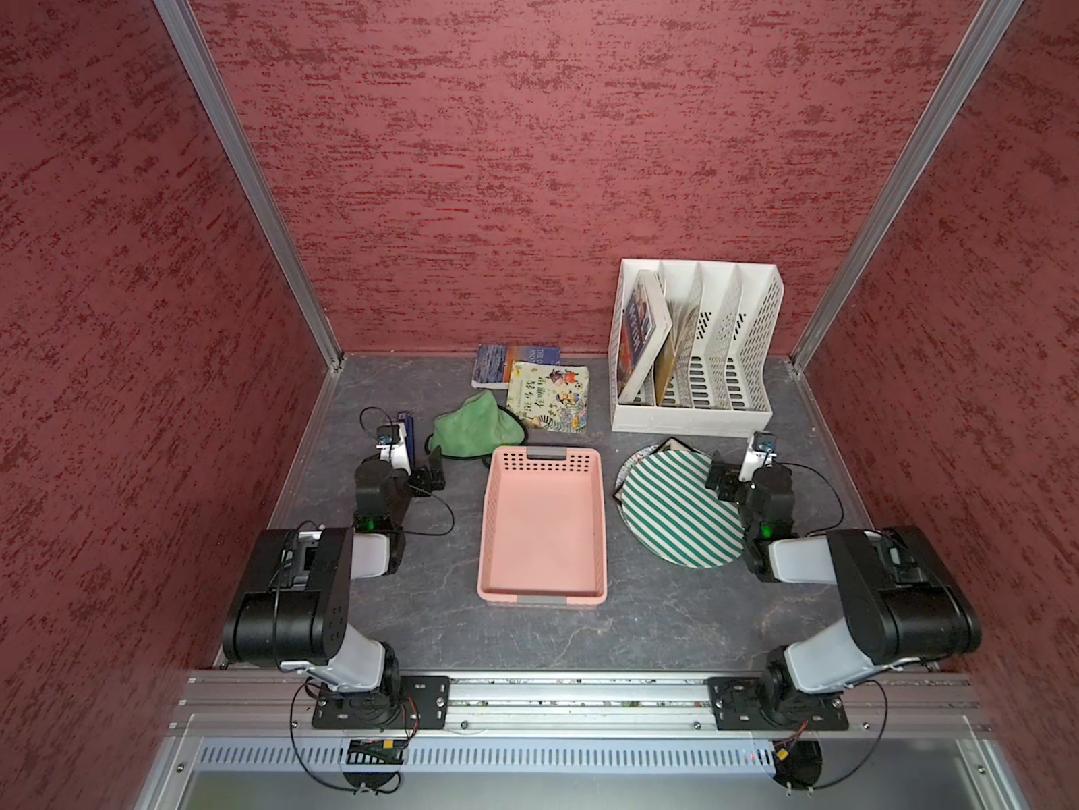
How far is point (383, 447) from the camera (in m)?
0.81
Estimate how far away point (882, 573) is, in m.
0.48
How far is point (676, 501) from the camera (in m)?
0.95
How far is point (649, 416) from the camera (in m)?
1.05
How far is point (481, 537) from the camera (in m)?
0.84
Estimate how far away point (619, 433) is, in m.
1.08
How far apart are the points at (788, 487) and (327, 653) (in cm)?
63.5
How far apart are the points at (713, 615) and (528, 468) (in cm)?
43.0
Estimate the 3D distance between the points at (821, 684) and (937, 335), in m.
0.63
